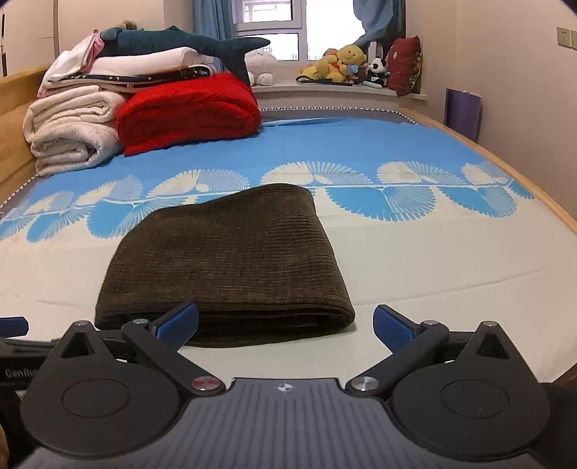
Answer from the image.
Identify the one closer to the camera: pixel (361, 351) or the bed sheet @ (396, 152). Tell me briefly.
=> Closer: pixel (361, 351)
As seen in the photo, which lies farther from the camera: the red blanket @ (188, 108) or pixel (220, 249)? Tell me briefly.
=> The red blanket @ (188, 108) sits farther back.
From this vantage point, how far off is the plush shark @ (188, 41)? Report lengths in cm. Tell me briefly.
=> It's 87.2 cm away.
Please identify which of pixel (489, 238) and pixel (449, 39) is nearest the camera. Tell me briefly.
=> Pixel (489, 238), I think.
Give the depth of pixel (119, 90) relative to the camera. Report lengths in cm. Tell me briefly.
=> 85.0 cm.
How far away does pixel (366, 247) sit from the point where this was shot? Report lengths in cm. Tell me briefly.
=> It's roughly 44.2 cm from the lens.
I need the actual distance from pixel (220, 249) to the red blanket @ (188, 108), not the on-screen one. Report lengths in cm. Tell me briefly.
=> About 74.8 cm, straight-line.
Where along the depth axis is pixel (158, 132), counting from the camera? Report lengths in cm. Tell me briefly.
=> Its depth is about 91.3 cm.
